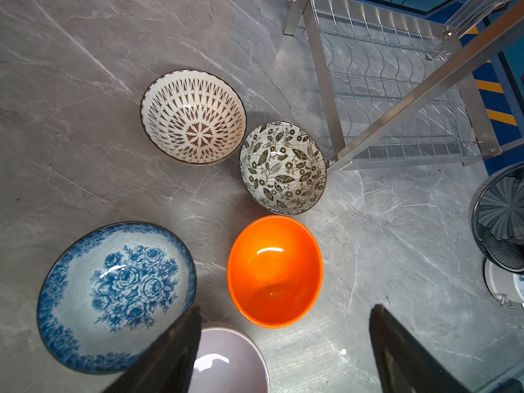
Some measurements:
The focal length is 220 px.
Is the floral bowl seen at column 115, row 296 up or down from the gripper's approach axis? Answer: Down
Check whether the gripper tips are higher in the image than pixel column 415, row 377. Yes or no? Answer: Yes
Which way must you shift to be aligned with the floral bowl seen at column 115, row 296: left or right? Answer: Left
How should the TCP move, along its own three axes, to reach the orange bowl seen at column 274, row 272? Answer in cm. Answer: Left: 1.7 centimetres, down: 12.4 centimetres and forward: 14.7 centimetres
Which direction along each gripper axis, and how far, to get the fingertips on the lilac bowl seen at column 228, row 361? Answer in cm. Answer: Left: 6.9 centimetres, down: 19.1 centimetres and forward: 8.4 centimetres
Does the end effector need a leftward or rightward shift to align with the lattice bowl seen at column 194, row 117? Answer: Left
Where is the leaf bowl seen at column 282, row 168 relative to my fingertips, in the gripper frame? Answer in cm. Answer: Left: 0.7 centimetres, down: 2.9 centimetres and forward: 24.5 centimetres
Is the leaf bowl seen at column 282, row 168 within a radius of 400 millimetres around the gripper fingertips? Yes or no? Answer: Yes
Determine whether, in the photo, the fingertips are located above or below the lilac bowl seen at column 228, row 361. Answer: Above
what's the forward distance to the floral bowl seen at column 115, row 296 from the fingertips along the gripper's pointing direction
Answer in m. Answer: Around 0.097 metres
